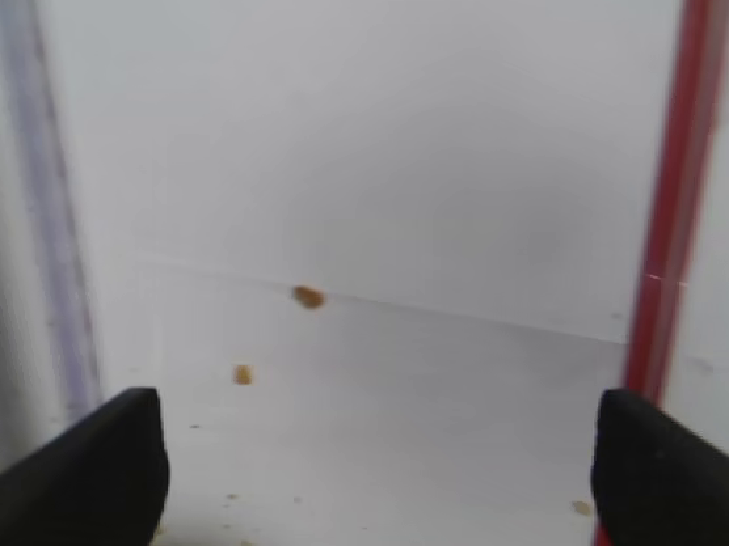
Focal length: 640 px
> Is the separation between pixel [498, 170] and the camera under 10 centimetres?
No
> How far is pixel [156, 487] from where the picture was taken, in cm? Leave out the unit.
11.6
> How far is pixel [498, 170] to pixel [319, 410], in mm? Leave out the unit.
90
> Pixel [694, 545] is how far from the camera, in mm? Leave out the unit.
85
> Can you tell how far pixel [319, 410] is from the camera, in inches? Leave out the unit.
7.7
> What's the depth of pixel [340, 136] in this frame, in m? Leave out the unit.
0.164
